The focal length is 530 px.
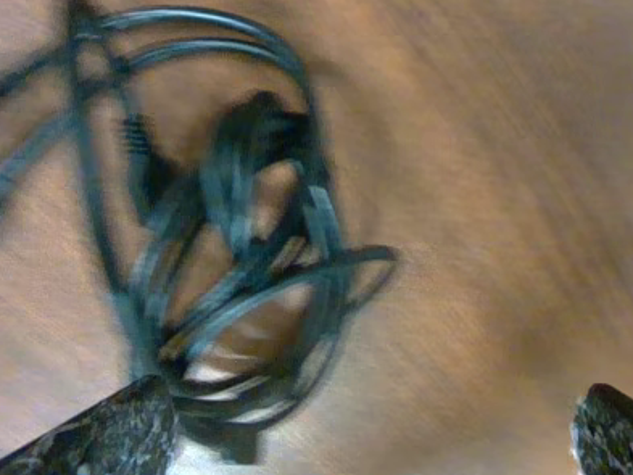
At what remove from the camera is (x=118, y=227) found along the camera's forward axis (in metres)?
0.227

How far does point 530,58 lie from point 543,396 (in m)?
0.189

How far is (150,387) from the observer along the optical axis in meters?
0.093

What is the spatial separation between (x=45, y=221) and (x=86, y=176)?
2.3 cm

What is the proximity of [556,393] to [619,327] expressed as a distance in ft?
0.182

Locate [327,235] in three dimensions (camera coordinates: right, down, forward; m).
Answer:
(0.006, -0.001, 0.233)

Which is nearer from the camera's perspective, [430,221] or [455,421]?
[430,221]

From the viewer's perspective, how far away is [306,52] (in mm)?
226

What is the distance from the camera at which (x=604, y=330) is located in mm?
291

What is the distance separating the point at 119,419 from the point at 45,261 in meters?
0.163

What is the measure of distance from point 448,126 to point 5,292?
7.91 inches

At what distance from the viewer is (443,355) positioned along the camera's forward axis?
271 mm

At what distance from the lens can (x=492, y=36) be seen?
0.241 meters

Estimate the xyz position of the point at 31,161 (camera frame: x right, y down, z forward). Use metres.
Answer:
(-0.108, -0.029, 0.215)

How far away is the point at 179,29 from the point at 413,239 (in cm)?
13.8

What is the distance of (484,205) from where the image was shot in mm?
258

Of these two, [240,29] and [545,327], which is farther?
[545,327]

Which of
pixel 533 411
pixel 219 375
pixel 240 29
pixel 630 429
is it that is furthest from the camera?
pixel 533 411

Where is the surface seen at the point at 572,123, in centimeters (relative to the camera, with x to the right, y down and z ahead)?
(13.6, -6.1, 26.0)

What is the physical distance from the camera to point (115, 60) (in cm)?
21.3

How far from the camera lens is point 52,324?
229 millimetres

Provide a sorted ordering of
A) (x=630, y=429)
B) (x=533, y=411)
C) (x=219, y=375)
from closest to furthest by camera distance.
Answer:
(x=630, y=429)
(x=219, y=375)
(x=533, y=411)

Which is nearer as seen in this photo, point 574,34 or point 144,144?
point 144,144
